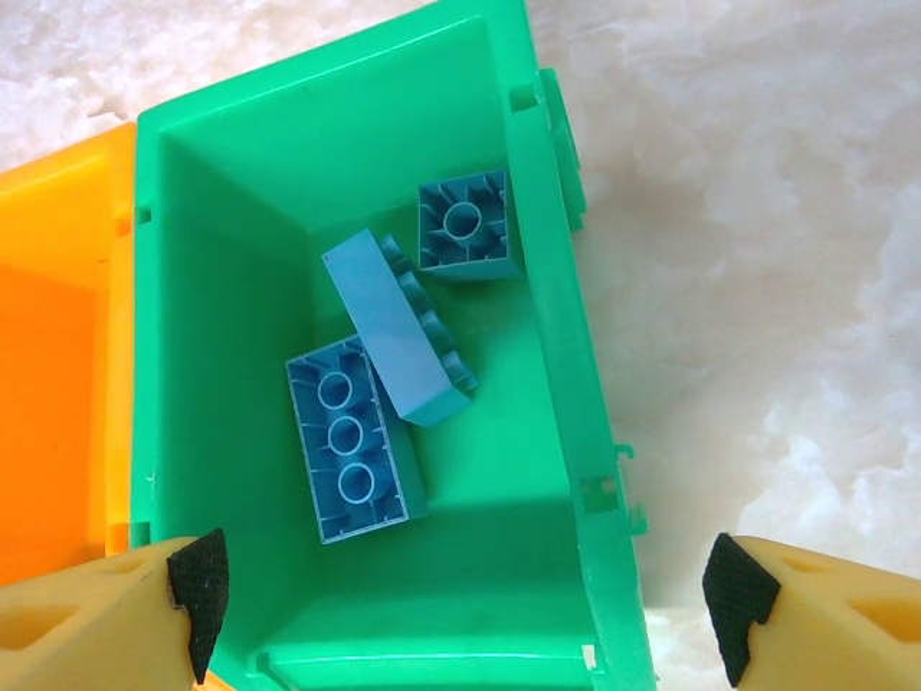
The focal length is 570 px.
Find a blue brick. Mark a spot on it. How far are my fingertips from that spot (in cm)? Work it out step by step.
Where the fingertips would meet: pixel (464, 565), depth ≈ 9.3 cm
Blue brick: pixel (423, 373), depth ≈ 17.6 cm
Ahead = object depth - fingertip depth = 17.6 - 9.3 = 8.3 cm
Right of the fingertips ≈ -1.2 cm
Down from the fingertips ≈ -2.9 cm
Straight-line distance = √(ahead² + right² + down²) = √(8.3² + (-1.2)² + (-2.9)²) = 8.9 cm
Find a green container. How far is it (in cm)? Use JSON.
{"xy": [507, 589], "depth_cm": 18.4}
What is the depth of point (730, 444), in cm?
17.5
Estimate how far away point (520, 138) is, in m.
0.129
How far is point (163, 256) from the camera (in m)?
0.159
